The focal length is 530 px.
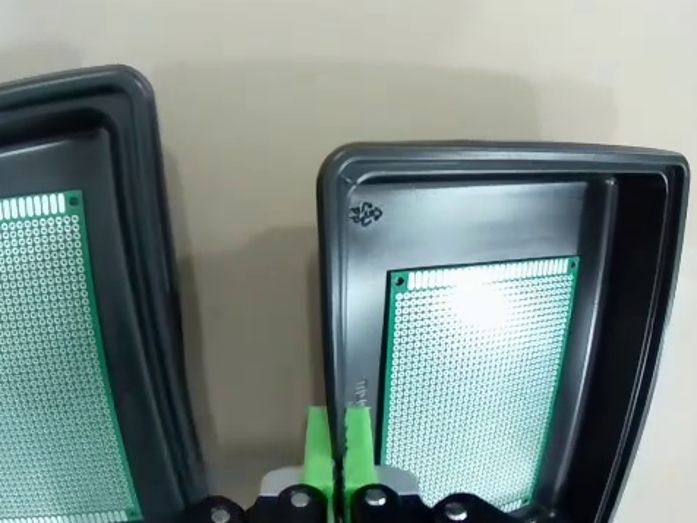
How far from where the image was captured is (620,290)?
0.17 metres

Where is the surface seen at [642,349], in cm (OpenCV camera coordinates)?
(10.3, 3.0, 16.4)

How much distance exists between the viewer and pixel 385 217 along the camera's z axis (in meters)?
0.14

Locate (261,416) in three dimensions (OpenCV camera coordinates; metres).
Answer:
(-0.031, 0.055, 0.180)

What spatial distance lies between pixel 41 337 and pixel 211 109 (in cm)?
8.7

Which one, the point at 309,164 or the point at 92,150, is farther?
the point at 309,164

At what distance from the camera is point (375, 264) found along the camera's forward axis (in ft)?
0.48

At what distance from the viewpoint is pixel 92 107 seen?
0.11m

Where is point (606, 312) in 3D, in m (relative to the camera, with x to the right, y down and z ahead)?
(0.094, 0.018, 0.175)

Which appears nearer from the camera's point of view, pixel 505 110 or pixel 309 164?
pixel 309 164

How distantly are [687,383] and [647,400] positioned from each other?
0.515ft

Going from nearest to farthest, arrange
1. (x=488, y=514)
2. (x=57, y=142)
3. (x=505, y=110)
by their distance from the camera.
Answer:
1. (x=488, y=514)
2. (x=57, y=142)
3. (x=505, y=110)

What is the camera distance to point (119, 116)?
0.12 metres

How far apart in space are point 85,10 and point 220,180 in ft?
0.22

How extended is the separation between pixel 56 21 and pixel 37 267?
0.239 feet

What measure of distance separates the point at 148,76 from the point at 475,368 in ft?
0.45

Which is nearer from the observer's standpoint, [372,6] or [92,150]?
[92,150]

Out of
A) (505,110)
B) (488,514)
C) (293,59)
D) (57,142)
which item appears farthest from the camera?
(505,110)

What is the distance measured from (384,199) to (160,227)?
59 mm

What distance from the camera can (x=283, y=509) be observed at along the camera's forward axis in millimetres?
103

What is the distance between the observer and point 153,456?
164 mm

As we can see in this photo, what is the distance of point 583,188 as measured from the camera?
161 mm

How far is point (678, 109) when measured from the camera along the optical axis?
0.731ft
